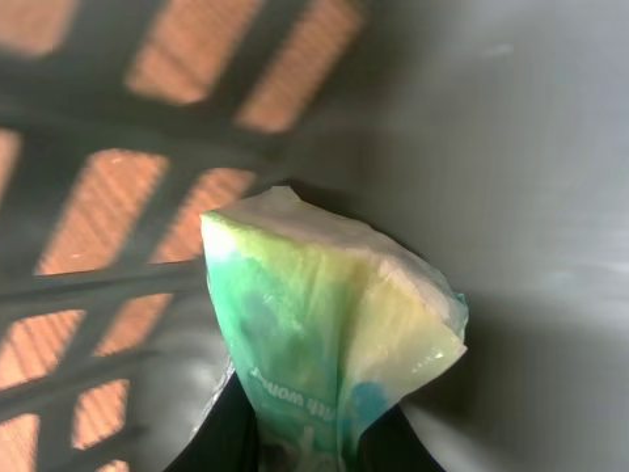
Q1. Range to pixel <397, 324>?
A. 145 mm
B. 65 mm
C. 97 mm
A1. B

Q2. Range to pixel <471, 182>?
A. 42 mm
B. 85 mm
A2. B

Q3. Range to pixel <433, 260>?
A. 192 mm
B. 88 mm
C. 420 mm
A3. B

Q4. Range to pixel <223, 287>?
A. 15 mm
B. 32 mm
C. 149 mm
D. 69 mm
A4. D

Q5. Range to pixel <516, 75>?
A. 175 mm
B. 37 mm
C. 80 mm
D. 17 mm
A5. C

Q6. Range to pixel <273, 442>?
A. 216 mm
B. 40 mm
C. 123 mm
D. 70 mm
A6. D

